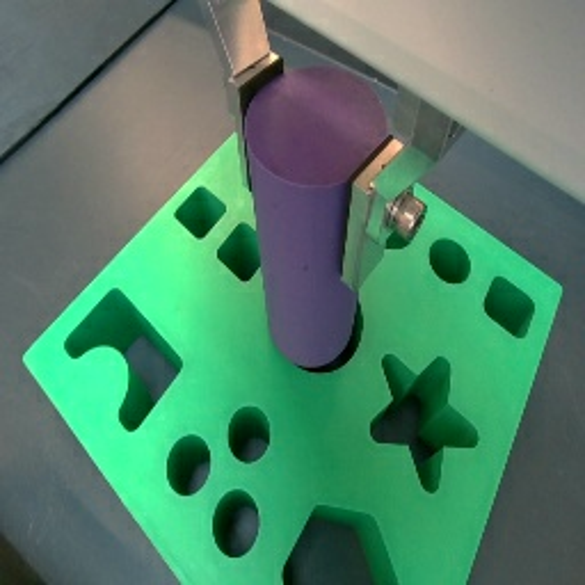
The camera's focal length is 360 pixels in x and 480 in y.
Prompt: Determine whether the star at pixel 423,412 is positioned at a distance of less than 100 mm from the camera. True or false?
Response: False.

Prompt: Determine whether the surface at 462,291 is positioned at a distance of less than 100 mm from the camera. True or false?
Response: False.

Prompt: Determine whether the surface at 46,46 is positioned at a distance of less than 600 mm from the camera. True or false?
Response: True.

Prompt: Determine whether the surface at 206,359 is positioned at a distance of less than 400 mm from the camera. True or false?
Response: True.

Prompt: Determine whether the surface at 85,300 is positioned at a distance of less than 500 mm from the camera. True or false?
Response: True.

